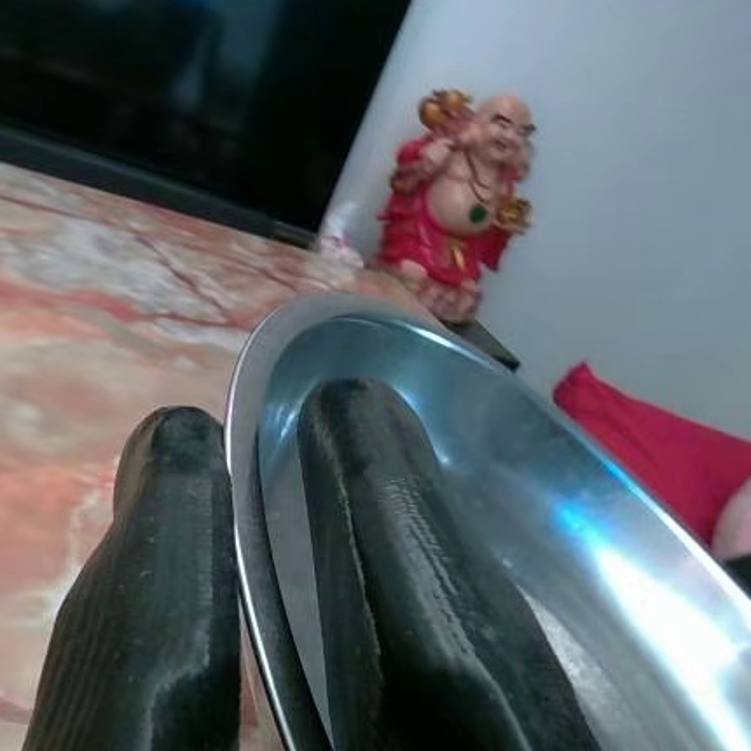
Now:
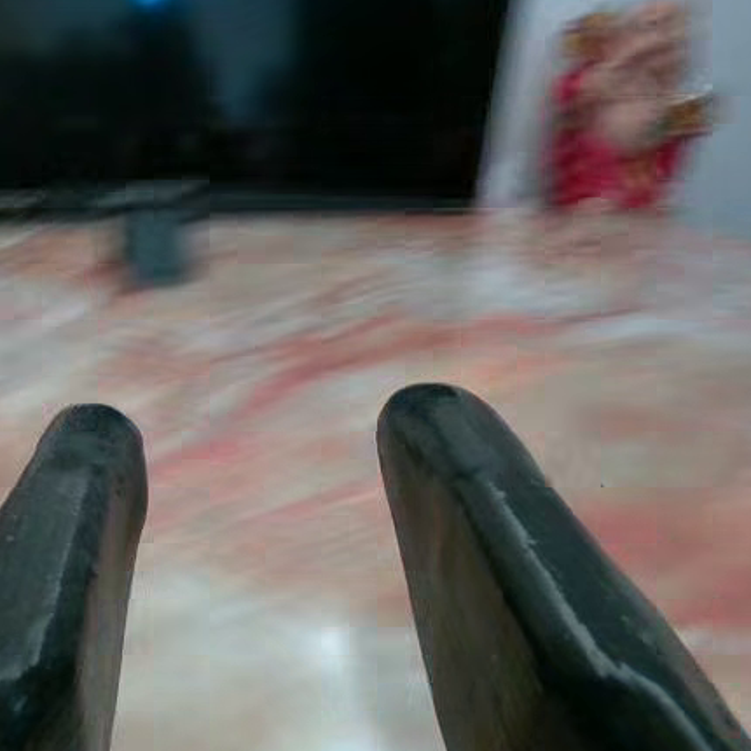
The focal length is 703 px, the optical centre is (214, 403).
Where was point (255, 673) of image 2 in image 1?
out of view
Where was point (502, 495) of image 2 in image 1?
on the gripper
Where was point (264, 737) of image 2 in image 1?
out of view
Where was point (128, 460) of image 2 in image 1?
on the gripper
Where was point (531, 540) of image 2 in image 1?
on the gripper
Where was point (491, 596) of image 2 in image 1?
on the gripper
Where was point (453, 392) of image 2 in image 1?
on the gripper
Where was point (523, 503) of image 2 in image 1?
on the gripper
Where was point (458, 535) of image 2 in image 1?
on the gripper
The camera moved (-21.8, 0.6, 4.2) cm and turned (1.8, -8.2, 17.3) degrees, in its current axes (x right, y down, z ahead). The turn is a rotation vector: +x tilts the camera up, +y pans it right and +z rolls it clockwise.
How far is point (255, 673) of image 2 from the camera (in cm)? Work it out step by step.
In image 1: out of view, so can't triangulate
Depth ~ 25.1 cm
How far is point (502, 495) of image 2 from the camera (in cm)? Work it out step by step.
In image 1: it moves with the camera, so can't triangulate
Depth ~ 7.1 cm
